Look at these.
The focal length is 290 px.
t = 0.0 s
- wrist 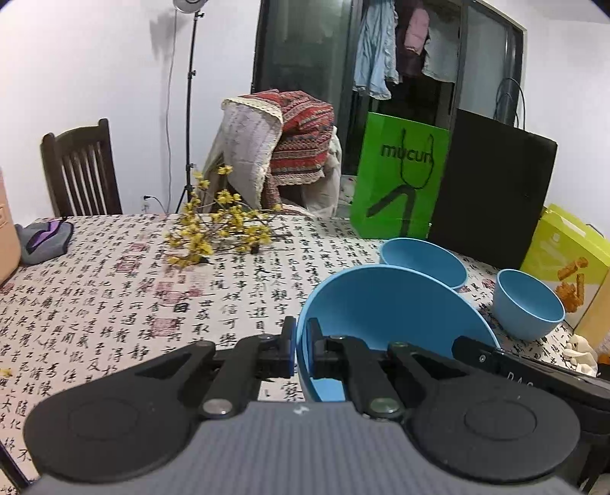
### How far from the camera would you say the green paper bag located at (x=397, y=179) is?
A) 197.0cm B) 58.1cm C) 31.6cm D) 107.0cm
B

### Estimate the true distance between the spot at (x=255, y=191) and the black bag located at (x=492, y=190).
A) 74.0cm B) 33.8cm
A

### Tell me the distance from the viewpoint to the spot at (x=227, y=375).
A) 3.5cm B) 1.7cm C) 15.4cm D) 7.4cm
D

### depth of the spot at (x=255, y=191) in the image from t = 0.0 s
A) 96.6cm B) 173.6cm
A

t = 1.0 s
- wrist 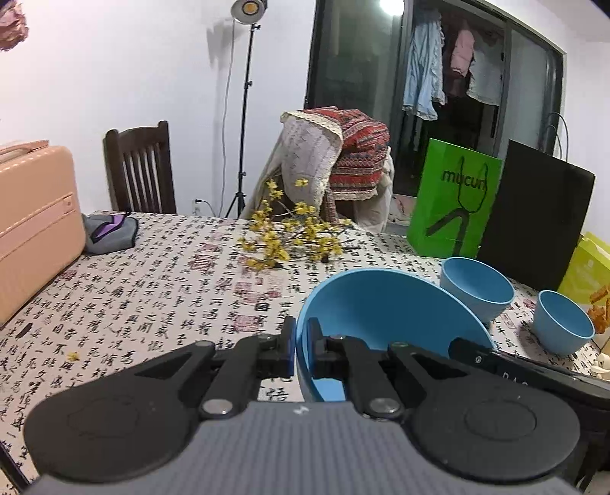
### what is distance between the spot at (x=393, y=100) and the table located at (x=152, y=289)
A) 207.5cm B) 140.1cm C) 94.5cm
A

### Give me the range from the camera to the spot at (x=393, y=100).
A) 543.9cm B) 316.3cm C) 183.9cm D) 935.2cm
C

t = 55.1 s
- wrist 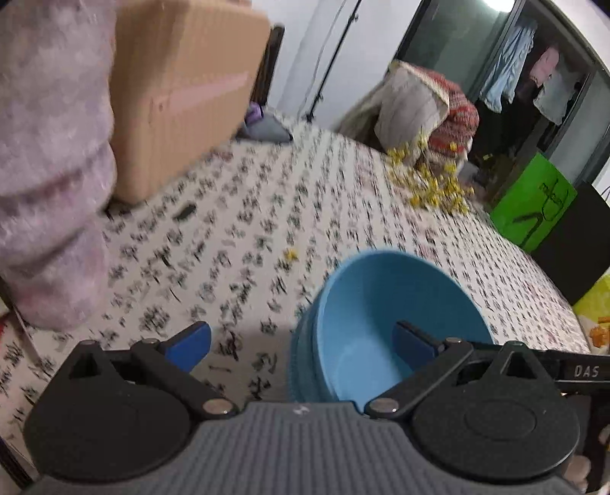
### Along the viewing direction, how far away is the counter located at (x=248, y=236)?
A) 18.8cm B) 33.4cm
B

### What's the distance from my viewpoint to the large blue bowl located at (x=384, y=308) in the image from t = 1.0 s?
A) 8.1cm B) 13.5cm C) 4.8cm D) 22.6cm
D

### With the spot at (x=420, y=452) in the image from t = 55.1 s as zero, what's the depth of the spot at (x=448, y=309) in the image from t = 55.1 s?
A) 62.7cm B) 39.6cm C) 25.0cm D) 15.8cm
D

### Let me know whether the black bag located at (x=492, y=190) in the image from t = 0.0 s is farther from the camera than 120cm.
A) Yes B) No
B

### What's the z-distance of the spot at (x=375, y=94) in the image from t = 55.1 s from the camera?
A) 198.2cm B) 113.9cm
B

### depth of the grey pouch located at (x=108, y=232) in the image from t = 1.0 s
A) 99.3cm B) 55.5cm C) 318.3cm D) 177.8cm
B

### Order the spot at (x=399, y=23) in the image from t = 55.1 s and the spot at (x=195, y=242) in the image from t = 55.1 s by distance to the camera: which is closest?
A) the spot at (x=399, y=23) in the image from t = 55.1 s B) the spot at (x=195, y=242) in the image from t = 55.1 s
B

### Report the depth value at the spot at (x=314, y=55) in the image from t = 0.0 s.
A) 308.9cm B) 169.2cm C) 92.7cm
B

